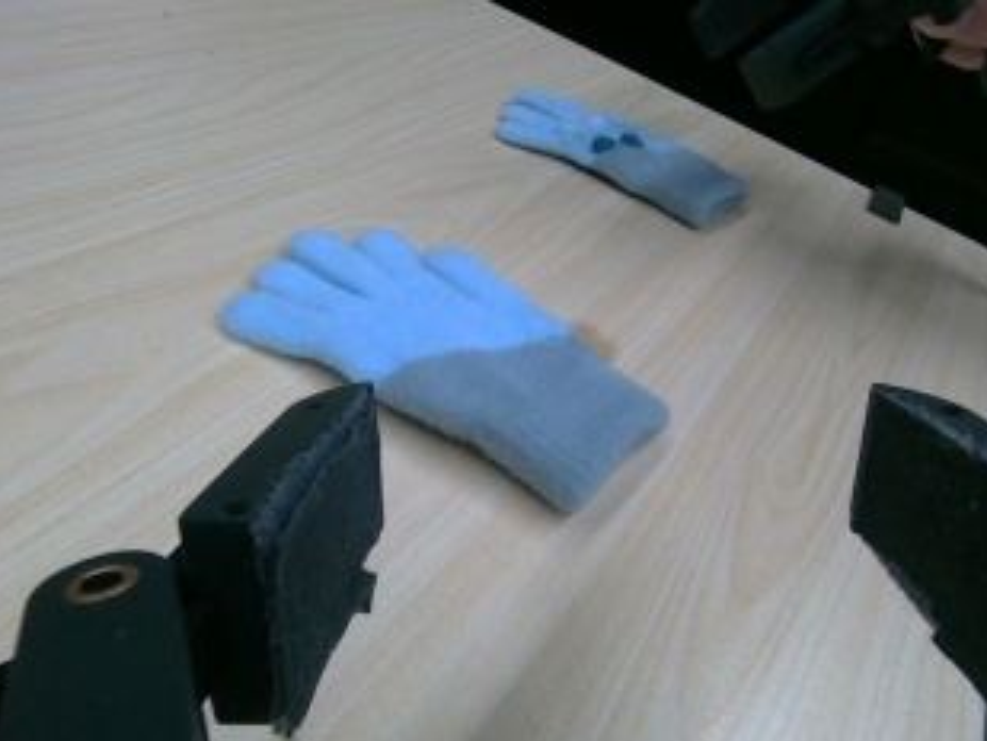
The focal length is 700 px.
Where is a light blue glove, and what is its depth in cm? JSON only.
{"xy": [637, 158], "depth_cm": 35.0}
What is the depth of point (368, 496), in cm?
9.5
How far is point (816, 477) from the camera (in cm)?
23.2
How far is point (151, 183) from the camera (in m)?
0.248
